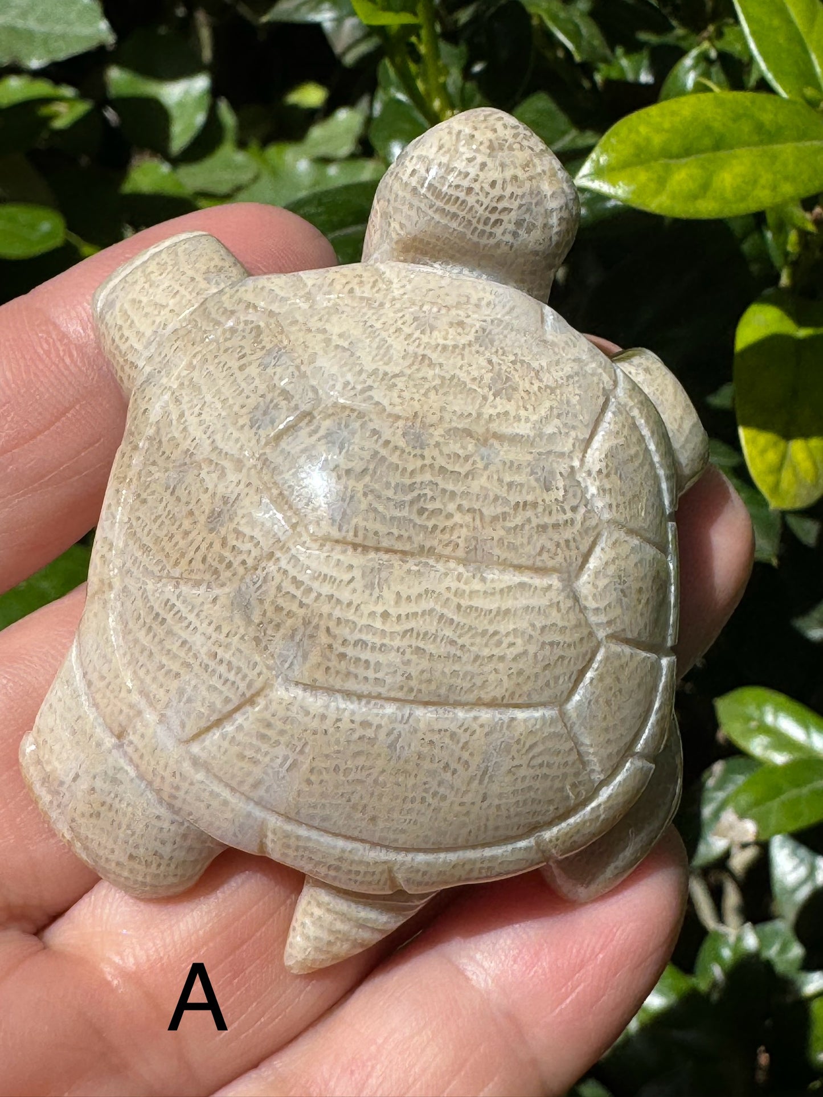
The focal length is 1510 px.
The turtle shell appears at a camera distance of 4.6 inches.
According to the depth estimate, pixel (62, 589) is 6.2 inches from the camera.
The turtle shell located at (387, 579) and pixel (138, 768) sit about 1.0 inches from each other.
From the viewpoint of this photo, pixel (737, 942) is 6.2 inches away.
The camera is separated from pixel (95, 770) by 4.9 inches.
